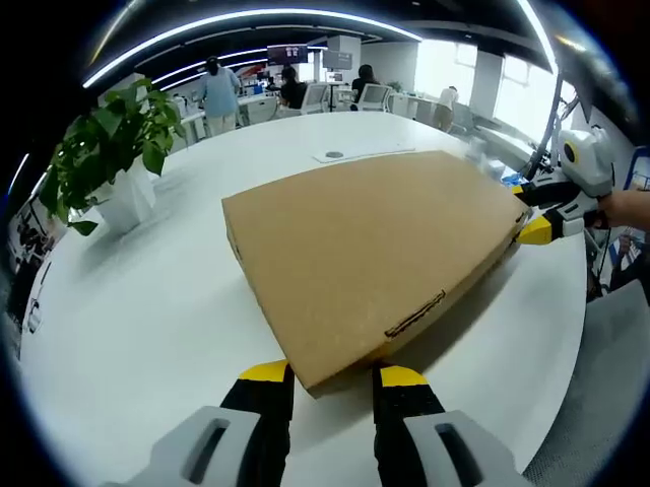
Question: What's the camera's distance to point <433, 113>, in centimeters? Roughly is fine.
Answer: 331

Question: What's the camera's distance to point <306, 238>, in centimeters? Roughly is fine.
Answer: 12

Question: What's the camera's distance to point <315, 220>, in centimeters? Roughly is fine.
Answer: 13

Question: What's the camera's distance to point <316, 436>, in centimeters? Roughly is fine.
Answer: 12

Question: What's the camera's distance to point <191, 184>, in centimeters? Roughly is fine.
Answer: 38

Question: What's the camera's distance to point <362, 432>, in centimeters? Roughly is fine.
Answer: 12

